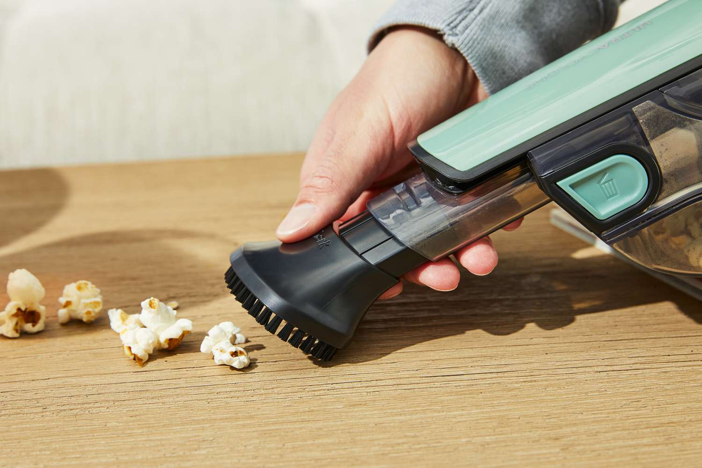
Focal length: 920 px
Determine the physical width of the popcorn piece @ 149,329. In centimeters, please. Number only. -> 3.2
Could you tell me how far apart the brush attachment @ 318,282 and the popcorn piece @ 149,329 really are? In centimeters, please. Number only. -> 7.2
